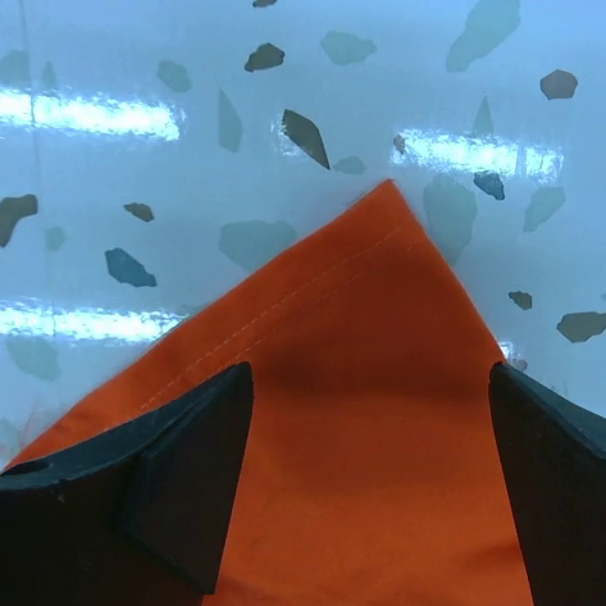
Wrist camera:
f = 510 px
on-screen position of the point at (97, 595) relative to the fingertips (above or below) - below
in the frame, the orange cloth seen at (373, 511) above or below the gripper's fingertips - below
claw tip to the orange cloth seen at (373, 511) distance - 5.8 centimeters
